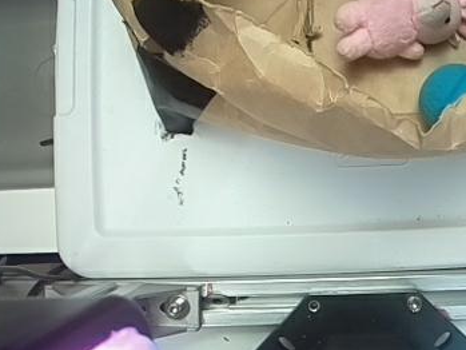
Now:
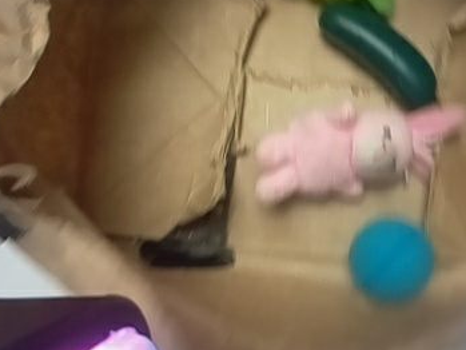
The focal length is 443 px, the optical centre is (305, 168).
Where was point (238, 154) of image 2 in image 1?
[313, 36]
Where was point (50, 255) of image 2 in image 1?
[225, 37]
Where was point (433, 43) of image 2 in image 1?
out of view
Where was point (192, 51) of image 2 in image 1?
out of view
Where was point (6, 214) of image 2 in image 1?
[194, 3]
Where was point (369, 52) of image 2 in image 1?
out of view
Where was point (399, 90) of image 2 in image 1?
out of view
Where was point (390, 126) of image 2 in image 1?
out of view
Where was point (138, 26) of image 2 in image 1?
out of view
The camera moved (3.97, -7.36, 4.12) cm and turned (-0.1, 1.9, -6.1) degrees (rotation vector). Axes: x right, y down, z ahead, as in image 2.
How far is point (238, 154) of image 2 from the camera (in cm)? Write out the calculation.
Same point in image 1: (313, 36)
Lens distortion: small
Without the rotation = (313, 36) rotated by (0.1, -1.9, 6.1) degrees = (312, 36)
Shift in y = 36 - 154 = -118 px
Pixels from centre = 36 - 168 = -132 px
Depth = (focal length * move down - pixels from centre * move ahead) / shift = (443 * (-7.36) - (-132) * 4.12) / (-118) = (-3260.48 - (-543.84)) / (-118) = -2716.64 / (-118) = 23.0 cm
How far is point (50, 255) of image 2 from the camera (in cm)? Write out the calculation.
Same point in image 1: (225, 37)
Lens distortion: too large to triangulate
Estimated depth ~ 11.5 cm
